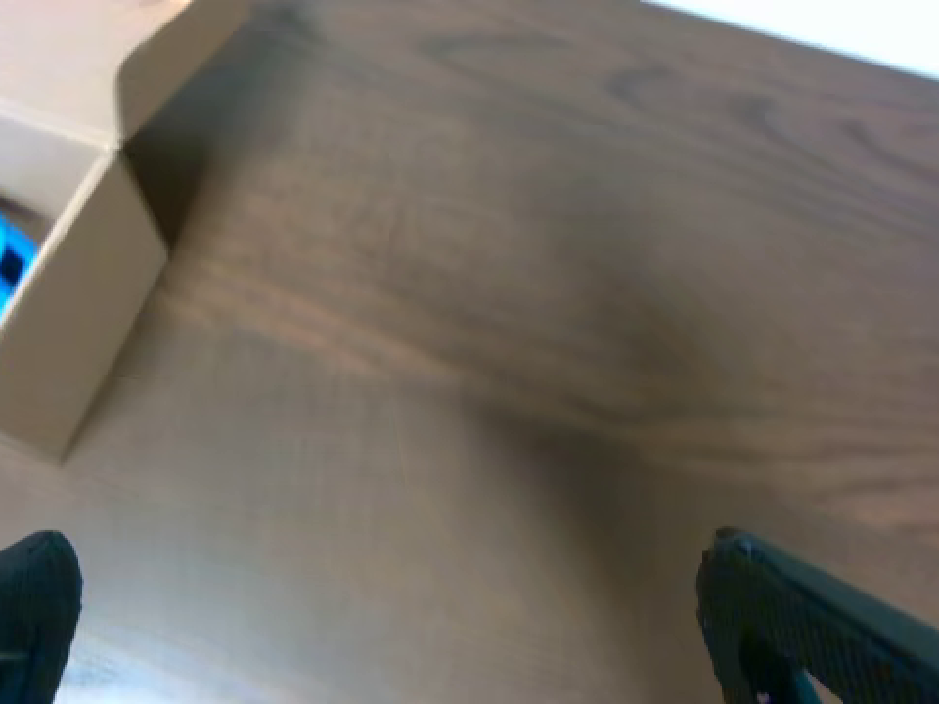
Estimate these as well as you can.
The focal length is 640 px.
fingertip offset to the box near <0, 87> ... Left: 7.1 in / up: 2.4 in / forward: 9.7 in
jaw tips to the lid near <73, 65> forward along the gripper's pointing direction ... 10.3 in
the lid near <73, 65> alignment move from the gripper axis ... Left: 6.0 in / up: 2.7 in
